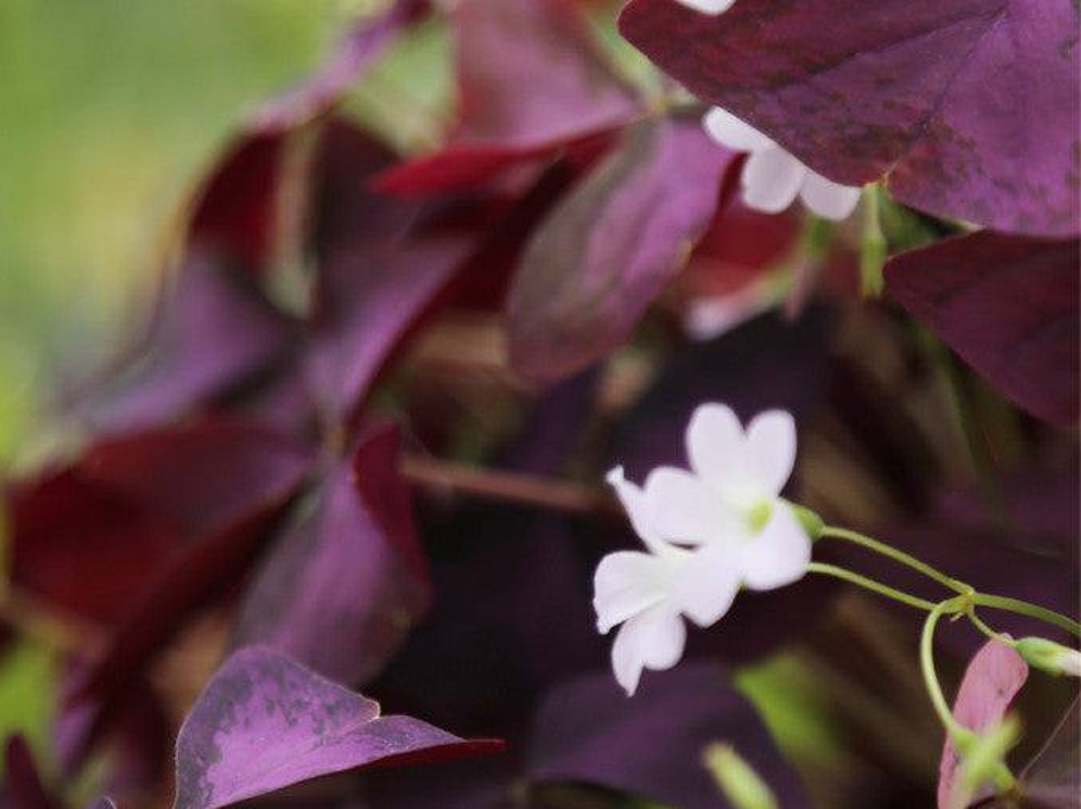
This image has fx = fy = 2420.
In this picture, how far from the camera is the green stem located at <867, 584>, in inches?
10.2 in
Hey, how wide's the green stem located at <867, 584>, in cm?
0.1 cm
